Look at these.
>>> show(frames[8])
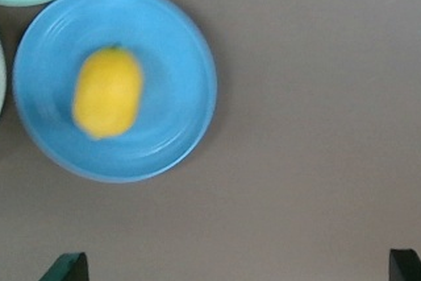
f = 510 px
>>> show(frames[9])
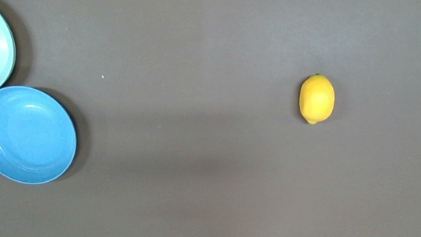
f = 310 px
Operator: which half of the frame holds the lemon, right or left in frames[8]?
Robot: left
